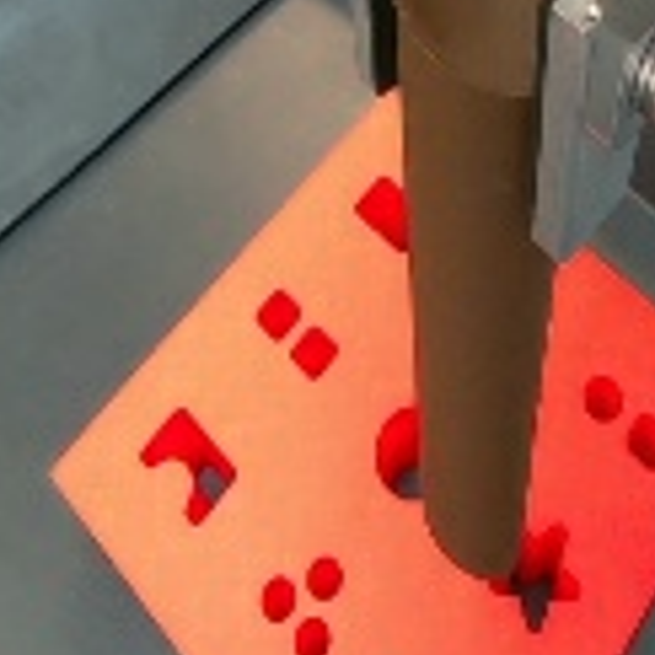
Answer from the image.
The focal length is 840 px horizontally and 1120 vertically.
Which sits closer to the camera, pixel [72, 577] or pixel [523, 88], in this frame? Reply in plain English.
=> Of pixel [72, 577] and pixel [523, 88], the camera is closer to pixel [523, 88].
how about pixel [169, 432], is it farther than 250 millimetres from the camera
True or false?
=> True
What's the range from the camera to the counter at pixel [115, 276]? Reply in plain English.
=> The range from the camera to the counter at pixel [115, 276] is 494 millimetres.
